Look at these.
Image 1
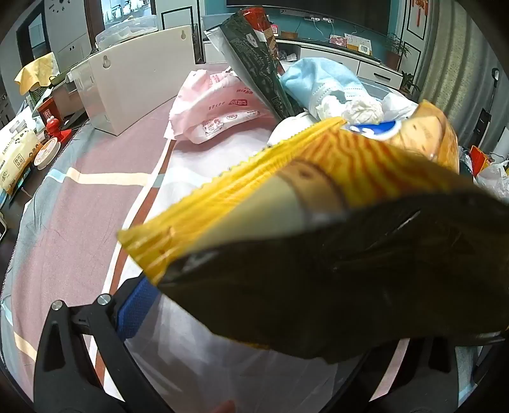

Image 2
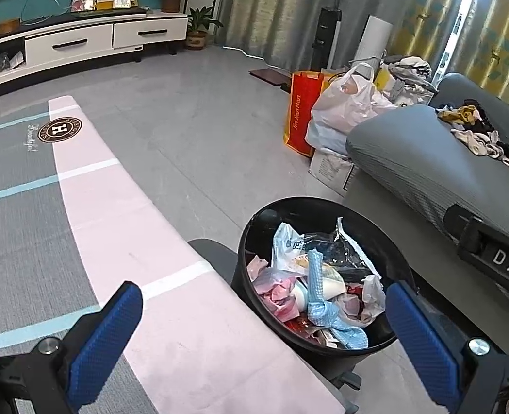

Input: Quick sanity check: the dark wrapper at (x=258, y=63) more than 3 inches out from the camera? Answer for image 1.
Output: yep
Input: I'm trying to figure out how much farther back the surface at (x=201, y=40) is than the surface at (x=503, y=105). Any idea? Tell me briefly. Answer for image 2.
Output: Depth difference is 48.5 inches.
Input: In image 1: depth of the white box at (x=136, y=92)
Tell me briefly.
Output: It's about 7.7 inches away.
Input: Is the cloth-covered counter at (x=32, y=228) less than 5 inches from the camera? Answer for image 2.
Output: nope
